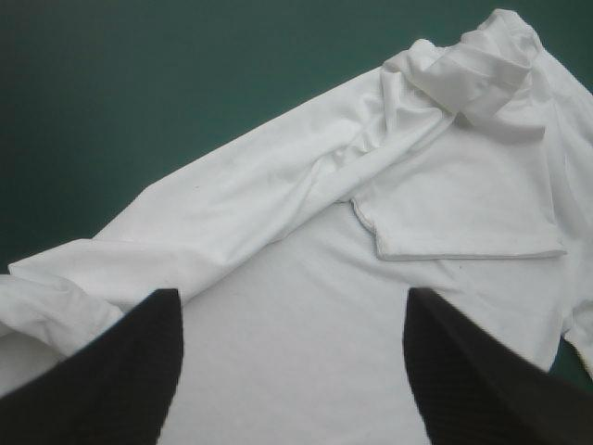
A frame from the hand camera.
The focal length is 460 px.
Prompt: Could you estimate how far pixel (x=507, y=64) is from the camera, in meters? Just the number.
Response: 0.425

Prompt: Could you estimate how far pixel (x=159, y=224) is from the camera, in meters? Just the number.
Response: 0.390

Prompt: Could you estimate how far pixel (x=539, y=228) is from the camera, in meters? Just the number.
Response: 0.451

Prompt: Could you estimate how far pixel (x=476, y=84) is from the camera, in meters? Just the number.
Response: 0.442

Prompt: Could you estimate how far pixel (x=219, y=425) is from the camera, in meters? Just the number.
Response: 0.352

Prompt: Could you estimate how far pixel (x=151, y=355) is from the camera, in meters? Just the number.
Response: 0.096

